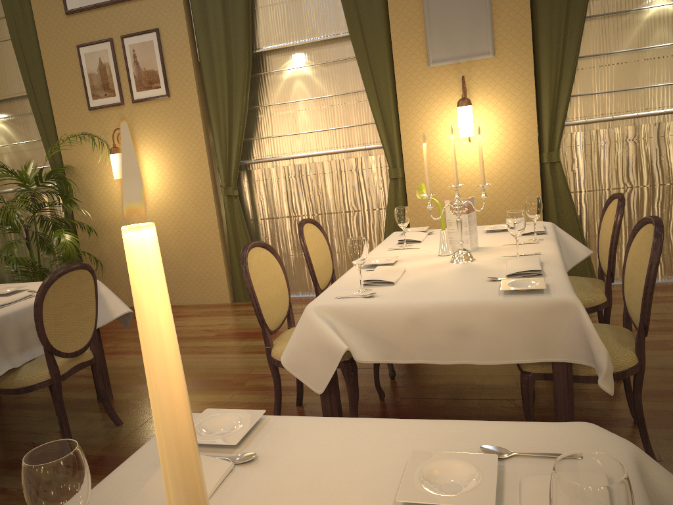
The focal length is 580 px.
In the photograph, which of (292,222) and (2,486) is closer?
(2,486)

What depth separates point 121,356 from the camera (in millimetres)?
4449

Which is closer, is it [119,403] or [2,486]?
[2,486]

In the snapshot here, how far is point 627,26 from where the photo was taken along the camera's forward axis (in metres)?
4.46

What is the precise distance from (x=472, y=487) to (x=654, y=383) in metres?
2.43

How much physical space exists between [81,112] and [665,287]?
5.48 metres

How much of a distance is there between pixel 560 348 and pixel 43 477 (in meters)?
1.77

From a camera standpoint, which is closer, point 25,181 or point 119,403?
point 119,403

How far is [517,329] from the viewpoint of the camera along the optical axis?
2.11m

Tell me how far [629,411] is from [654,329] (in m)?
1.19

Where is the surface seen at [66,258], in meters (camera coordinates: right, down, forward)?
(-2.61, 0.05, 5.64)

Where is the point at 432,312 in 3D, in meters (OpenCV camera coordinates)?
(0.36, 0.22, 2.18)

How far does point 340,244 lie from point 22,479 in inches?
184

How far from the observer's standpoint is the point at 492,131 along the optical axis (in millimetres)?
4676

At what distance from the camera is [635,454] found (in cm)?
107

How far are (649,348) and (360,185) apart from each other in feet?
8.98

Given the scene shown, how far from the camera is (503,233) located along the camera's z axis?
11.2 feet

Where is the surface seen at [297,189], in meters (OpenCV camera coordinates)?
(-0.37, -0.59, 5.46)

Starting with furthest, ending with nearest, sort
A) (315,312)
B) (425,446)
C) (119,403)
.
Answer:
(119,403) > (315,312) > (425,446)

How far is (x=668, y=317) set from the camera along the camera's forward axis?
3850 millimetres

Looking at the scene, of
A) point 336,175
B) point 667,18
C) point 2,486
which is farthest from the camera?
point 336,175

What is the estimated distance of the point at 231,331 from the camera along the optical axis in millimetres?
4747

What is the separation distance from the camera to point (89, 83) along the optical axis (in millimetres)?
5653
